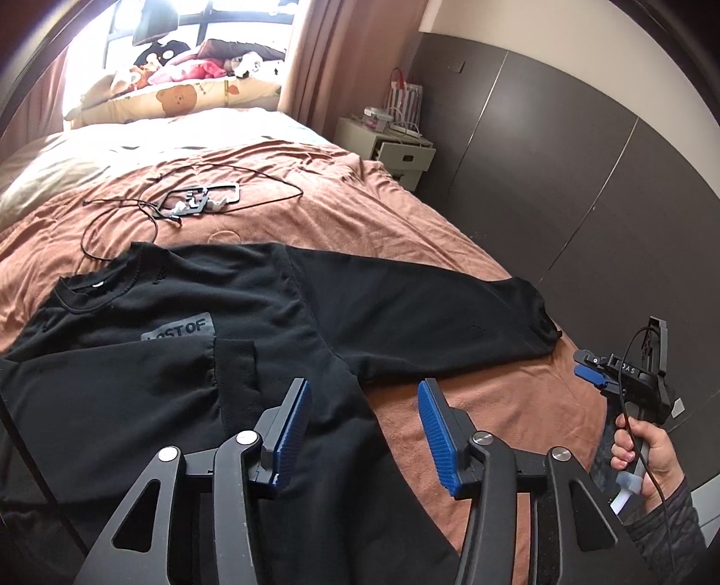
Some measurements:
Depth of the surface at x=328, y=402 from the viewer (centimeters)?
25.4cm
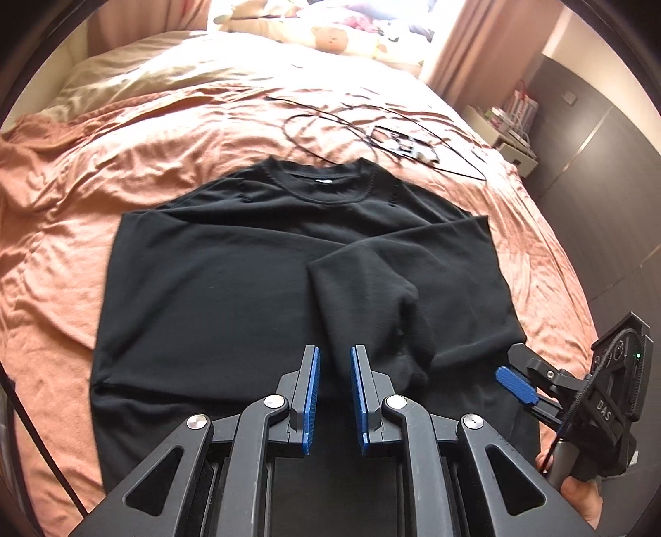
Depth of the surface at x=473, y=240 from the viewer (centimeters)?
37.2cm
